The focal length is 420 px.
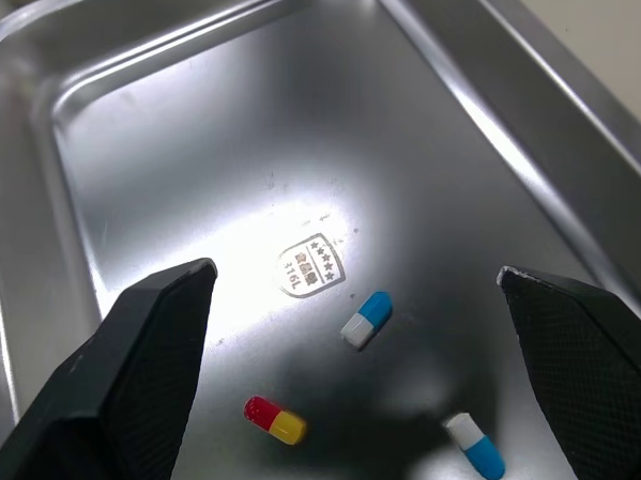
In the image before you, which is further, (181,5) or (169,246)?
(181,5)

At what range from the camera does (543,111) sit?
14.0 cm

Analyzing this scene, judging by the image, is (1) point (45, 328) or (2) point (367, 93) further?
(2) point (367, 93)

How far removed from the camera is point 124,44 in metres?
0.190

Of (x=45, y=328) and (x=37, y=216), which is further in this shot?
(x=37, y=216)

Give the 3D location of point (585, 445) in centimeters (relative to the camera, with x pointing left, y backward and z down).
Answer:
(-4.5, -6.9, 3.5)

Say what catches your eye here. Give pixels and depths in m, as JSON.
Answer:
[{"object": "tray", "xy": [147, 138], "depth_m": 0.177}, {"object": "small stamp", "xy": [311, 264], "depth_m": 0.148}, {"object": "loose capsules", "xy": [367, 319], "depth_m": 0.134}]

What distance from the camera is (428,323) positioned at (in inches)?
5.34

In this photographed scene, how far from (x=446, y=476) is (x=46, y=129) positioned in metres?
0.204

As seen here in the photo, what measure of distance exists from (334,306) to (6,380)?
0.099m

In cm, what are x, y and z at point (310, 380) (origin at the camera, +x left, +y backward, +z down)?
(0.3, -13.3, 4.5)

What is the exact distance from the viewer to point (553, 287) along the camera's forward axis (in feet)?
0.262

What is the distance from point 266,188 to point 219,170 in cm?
2.2

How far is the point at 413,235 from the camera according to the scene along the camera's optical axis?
0.487 ft

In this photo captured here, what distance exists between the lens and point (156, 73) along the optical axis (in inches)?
7.51

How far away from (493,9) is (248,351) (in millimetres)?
153

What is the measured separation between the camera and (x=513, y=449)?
0.119 meters

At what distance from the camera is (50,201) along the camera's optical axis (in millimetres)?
166
